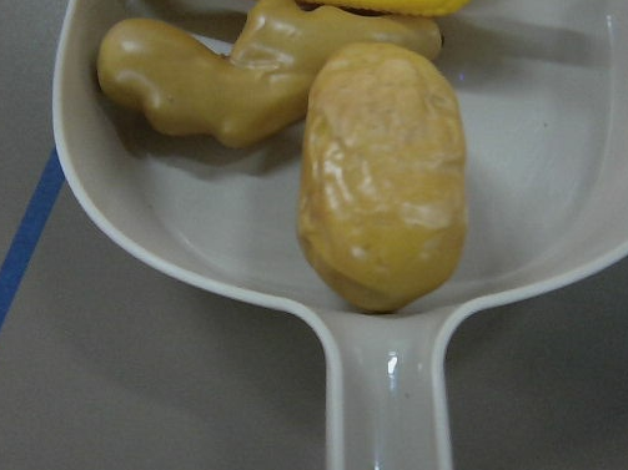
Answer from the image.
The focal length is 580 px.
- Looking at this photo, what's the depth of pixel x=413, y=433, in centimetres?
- Measured from the camera, pixel x=413, y=433 is 14.9 centimetres away.
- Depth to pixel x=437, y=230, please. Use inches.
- Pixel x=437, y=230 is at a depth of 6.7 inches.
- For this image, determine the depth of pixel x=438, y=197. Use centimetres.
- Relative to the camera, pixel x=438, y=197 sits at a depth of 17.1 centimetres.
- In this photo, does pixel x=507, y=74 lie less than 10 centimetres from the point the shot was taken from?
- no
